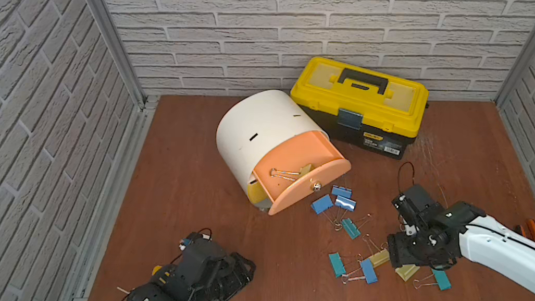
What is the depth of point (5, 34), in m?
0.690
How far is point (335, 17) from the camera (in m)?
1.035
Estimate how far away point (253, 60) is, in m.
1.157
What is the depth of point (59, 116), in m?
0.856
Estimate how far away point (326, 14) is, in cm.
103.6
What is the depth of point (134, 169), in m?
1.070
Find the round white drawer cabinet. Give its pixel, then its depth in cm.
(255, 121), 89.6 cm
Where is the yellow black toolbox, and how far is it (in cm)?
(382, 115), 97.8 cm
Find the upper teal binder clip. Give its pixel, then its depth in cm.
(350, 227), 94.0 cm
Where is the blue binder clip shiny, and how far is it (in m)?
(347, 203), 0.979 m
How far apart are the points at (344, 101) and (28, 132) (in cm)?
71.6
